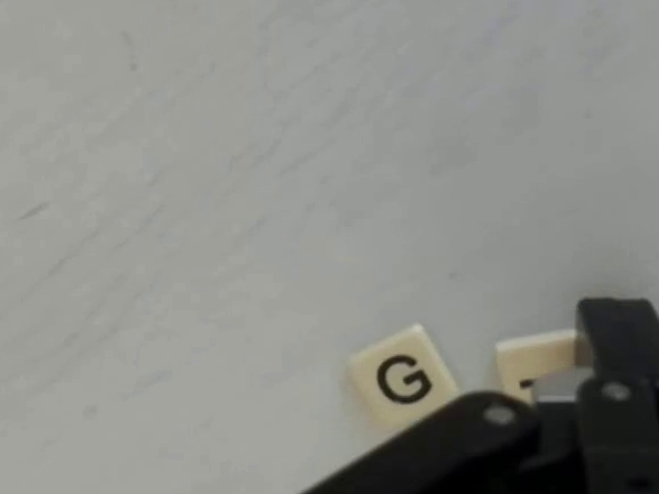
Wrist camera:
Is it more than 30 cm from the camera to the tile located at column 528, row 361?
no

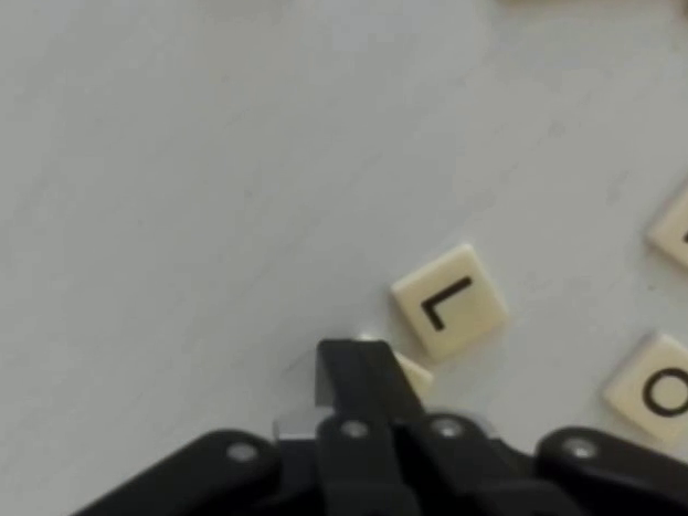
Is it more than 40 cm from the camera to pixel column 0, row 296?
no

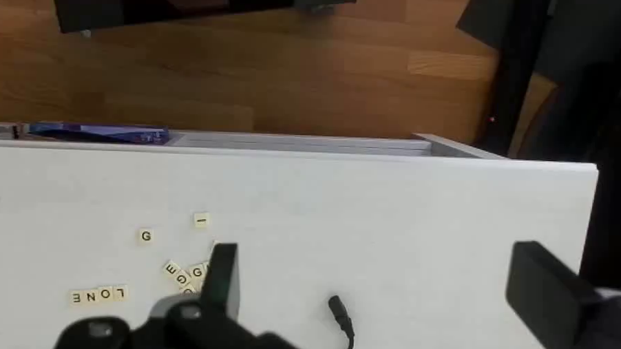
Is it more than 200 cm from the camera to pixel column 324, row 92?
no

